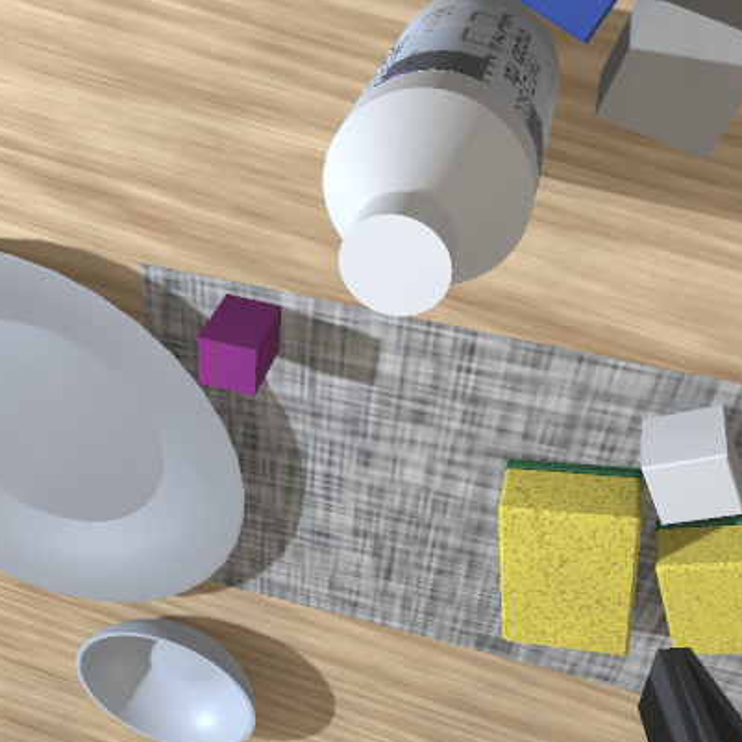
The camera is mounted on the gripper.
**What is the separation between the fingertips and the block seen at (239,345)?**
Something like 28.3 centimeters.

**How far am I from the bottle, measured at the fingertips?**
That's about 15.8 centimeters.

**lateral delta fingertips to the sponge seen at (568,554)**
My estimate is 11.8 centimeters right.

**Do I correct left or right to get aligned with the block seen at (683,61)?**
That's right.

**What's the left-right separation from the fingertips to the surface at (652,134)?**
Roughly 11.0 centimeters right for the surface at (652,134).

